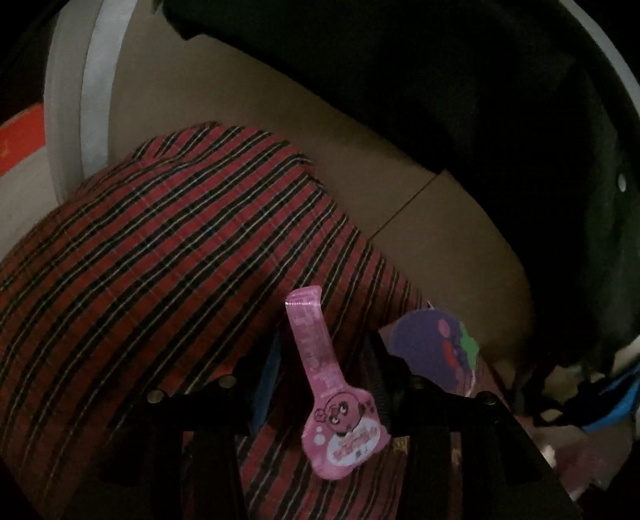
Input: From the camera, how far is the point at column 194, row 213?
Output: The depth is 0.126 meters.
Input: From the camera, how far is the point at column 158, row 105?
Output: The depth is 0.203 meters.
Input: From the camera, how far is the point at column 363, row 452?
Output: The depth is 0.095 meters.
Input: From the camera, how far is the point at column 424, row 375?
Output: The depth is 0.126 meters.
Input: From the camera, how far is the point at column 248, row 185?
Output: The depth is 0.149 meters.
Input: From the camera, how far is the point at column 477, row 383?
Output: The depth is 0.202 meters.
